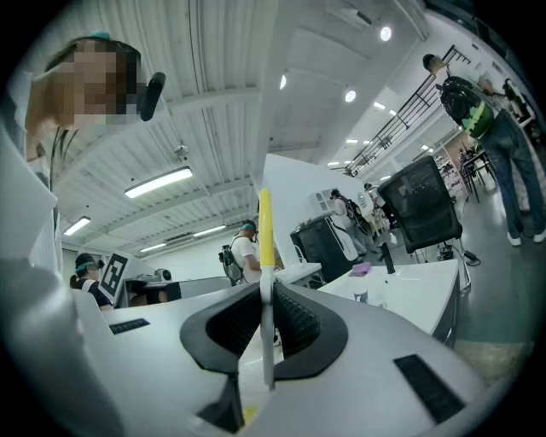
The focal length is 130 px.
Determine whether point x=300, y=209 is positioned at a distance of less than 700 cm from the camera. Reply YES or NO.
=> YES
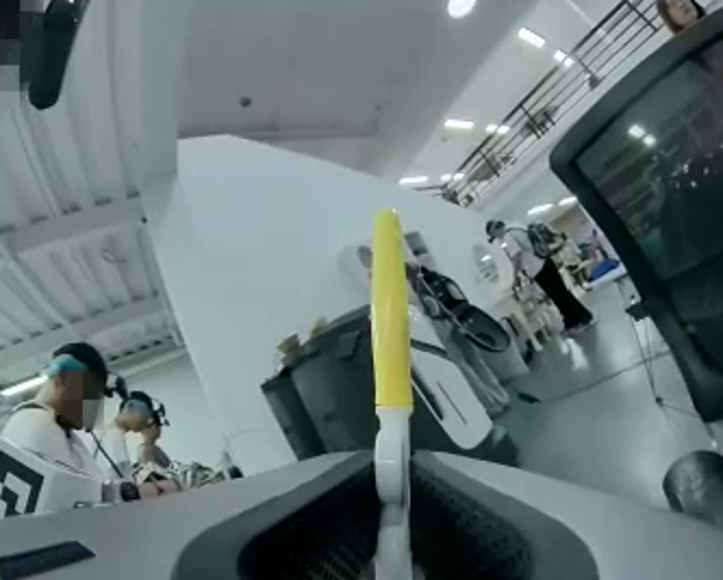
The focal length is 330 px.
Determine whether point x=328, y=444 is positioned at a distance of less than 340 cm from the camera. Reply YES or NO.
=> YES
